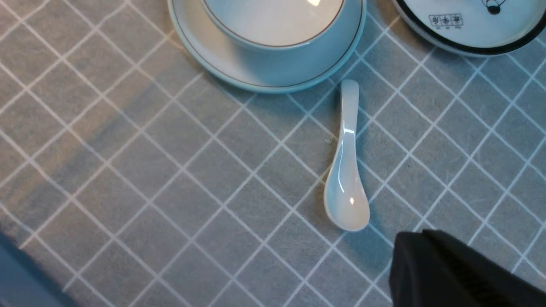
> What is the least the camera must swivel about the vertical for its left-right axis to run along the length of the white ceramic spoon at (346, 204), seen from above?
About 90 deg
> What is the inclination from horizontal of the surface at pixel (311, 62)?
About 8 deg
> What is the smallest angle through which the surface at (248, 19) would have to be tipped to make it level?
About 3 deg
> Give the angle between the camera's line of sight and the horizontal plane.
About 77 deg
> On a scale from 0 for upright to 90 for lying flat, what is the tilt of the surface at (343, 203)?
About 59 deg
